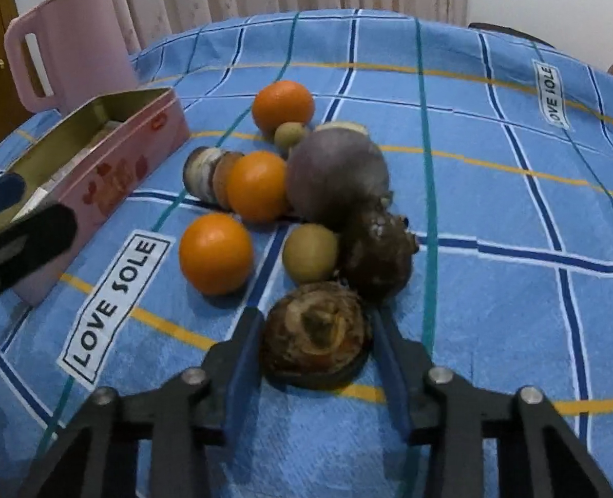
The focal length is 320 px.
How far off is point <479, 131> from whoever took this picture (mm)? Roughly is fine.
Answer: Looking through the camera, point <479, 131> is about 211 millimeters away.
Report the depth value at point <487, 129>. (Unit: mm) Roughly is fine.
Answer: The z-distance from the camera to point <487, 129> is 213 millimeters.
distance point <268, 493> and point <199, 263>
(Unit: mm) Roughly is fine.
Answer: The straight-line distance between point <268, 493> and point <199, 263> is 93 millimeters.
